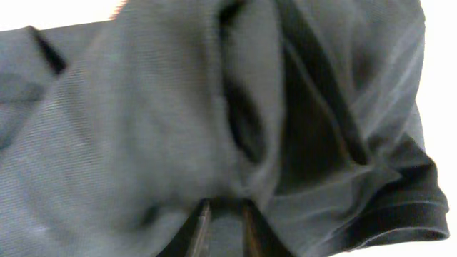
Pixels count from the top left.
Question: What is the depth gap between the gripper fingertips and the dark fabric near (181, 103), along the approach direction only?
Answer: 1.1 cm.

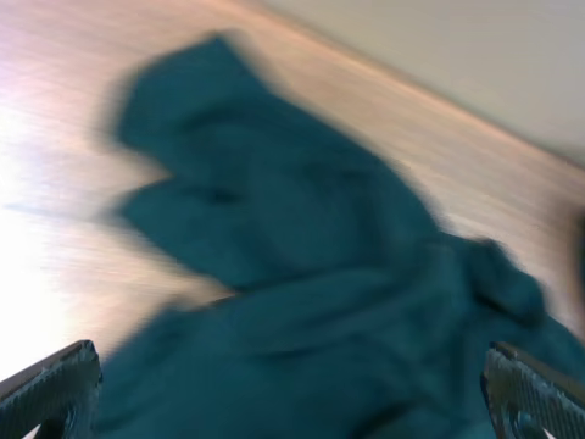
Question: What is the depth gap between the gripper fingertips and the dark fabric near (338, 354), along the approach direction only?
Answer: 16.0 cm.

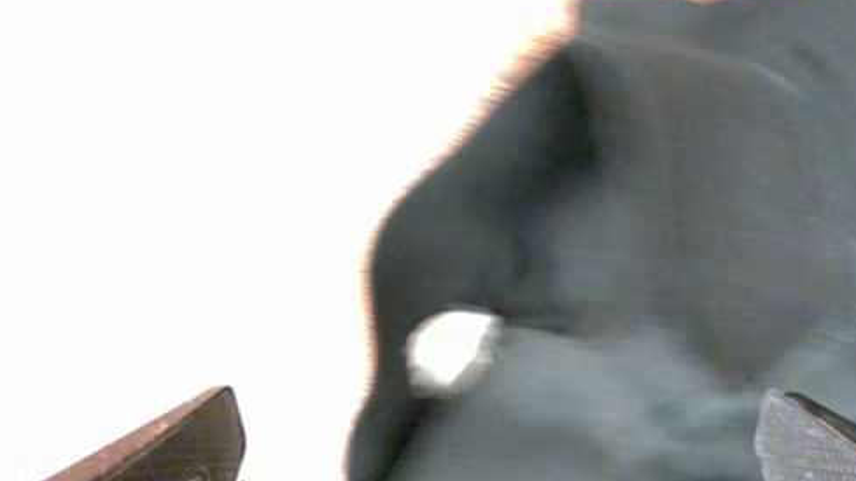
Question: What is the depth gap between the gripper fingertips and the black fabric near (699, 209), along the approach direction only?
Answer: 12.6 cm.

